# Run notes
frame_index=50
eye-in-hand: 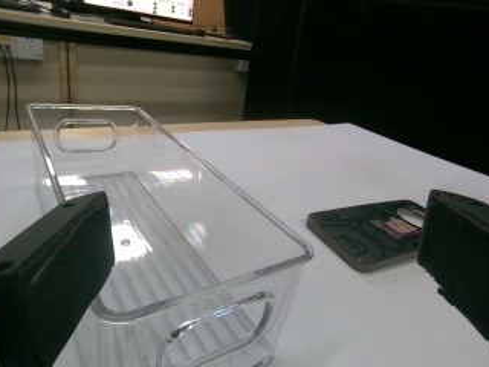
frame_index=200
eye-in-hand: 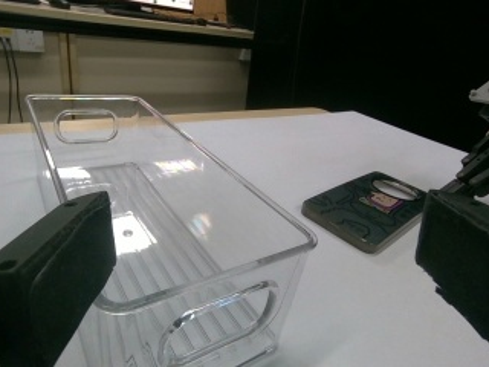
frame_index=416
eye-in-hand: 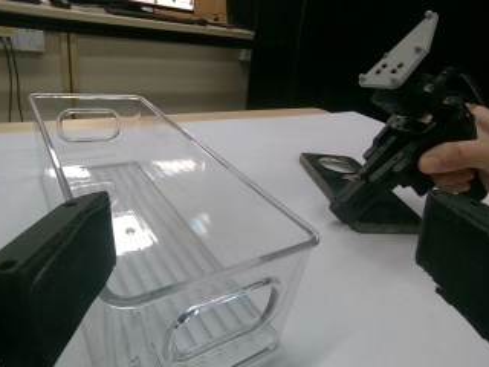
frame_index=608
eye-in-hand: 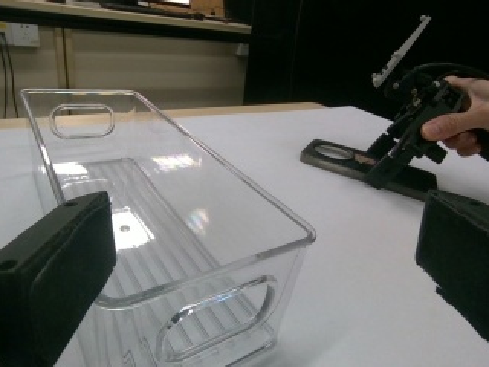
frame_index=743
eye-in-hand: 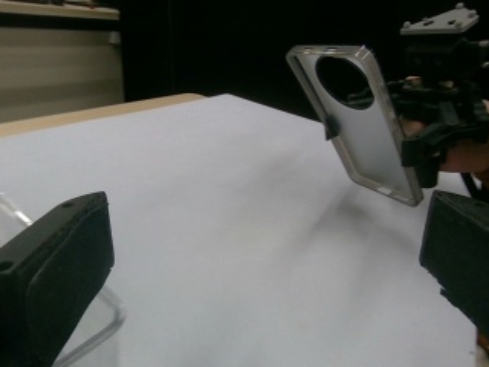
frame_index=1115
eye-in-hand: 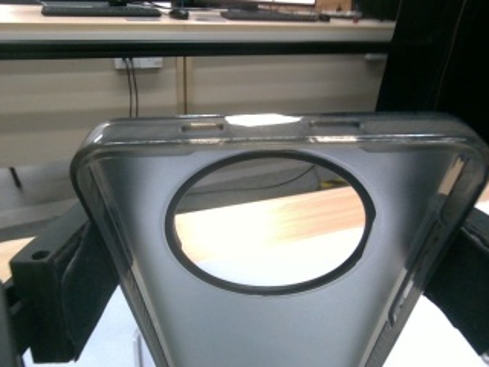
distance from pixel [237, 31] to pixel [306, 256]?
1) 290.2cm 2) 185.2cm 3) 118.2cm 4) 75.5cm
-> 3) 118.2cm
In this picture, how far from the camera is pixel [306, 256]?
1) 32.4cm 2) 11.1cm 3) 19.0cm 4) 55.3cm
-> 1) 32.4cm
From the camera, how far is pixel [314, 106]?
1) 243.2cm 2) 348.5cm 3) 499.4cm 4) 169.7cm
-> 4) 169.7cm
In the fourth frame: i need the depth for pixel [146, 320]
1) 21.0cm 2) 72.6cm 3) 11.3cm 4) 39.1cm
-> 3) 11.3cm
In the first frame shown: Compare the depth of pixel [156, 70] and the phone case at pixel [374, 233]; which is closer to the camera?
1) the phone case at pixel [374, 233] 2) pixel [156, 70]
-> 1) the phone case at pixel [374, 233]
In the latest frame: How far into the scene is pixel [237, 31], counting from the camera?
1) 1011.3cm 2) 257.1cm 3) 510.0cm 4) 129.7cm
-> 4) 129.7cm
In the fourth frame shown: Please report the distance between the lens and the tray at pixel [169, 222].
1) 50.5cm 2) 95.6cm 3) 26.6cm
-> 3) 26.6cm
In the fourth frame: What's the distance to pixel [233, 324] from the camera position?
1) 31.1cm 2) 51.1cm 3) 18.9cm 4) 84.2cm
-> 3) 18.9cm
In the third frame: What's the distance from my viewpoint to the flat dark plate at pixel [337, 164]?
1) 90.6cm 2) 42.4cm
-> 2) 42.4cm
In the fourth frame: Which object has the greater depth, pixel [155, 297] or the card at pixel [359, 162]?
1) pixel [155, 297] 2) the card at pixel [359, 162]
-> 2) the card at pixel [359, 162]
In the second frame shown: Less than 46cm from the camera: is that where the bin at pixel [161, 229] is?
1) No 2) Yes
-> 2) Yes
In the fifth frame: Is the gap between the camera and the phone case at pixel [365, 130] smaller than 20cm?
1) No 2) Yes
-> 1) No
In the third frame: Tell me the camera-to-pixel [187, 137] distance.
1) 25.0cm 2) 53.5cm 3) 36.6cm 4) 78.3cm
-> 1) 25.0cm
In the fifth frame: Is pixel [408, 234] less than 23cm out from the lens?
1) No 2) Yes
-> 1) No
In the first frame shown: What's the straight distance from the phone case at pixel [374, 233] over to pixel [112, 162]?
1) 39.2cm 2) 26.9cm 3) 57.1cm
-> 2) 26.9cm
